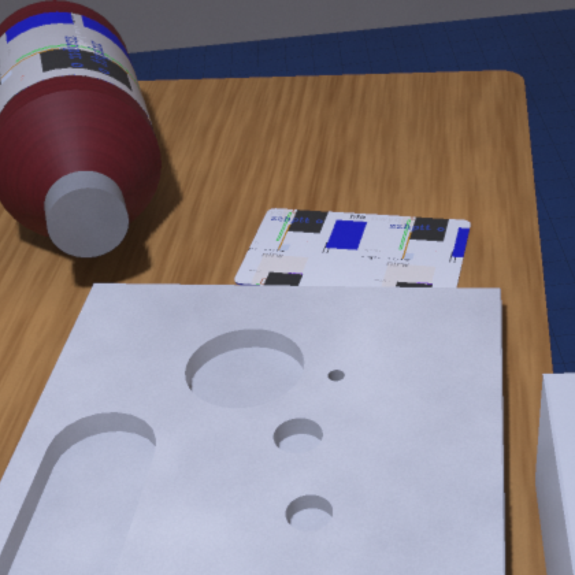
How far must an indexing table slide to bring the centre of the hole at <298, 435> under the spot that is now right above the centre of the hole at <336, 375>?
Roughly 3.0 centimetres

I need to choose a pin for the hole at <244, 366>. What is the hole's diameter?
Roughly 4.1 centimetres

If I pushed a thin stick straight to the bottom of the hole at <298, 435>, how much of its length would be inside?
Roughly 0.7 centimetres

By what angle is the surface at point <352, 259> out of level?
Roughly 0°

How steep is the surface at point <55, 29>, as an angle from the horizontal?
Roughly 6°

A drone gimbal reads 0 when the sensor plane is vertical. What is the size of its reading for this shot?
Roughly 36°

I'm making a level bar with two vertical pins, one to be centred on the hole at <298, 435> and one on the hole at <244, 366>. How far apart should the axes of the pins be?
Roughly 3.9 centimetres

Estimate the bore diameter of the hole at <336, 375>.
Roughly 0.6 centimetres

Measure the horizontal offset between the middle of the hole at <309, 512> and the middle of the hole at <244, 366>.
Roughly 7.0 centimetres

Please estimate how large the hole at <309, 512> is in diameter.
Roughly 1.4 centimetres

